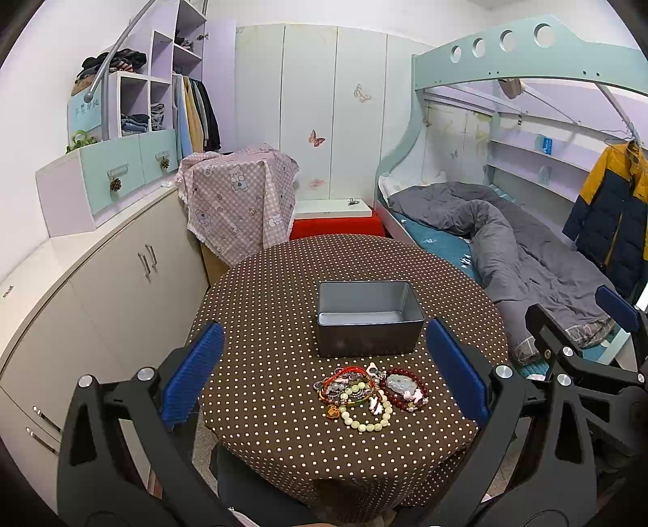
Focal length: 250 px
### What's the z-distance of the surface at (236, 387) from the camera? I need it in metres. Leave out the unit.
0.27

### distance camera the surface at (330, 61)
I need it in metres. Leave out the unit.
1.45

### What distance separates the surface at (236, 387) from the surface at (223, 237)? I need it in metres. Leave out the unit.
1.08

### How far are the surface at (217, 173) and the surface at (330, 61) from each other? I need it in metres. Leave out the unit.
1.20

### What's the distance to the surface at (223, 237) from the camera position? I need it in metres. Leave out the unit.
1.24

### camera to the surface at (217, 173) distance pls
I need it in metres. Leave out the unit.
1.10

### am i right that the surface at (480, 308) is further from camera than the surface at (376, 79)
no

